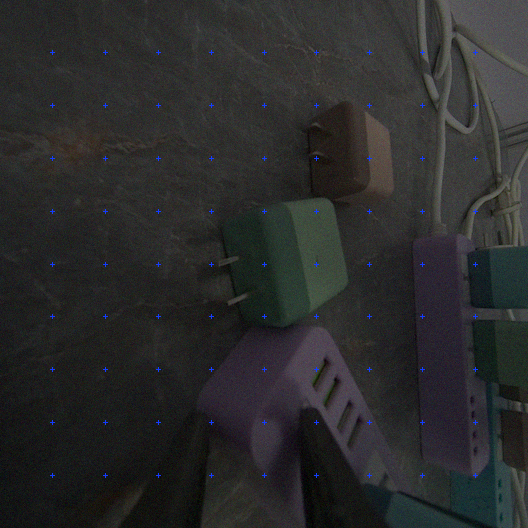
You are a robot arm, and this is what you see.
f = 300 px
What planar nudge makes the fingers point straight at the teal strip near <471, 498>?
183 millimetres to the right and 181 millimetres down

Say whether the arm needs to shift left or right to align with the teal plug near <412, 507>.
right

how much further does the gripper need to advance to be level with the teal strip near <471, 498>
roughly 69 millimetres

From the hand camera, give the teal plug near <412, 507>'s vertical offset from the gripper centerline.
28 millimetres down

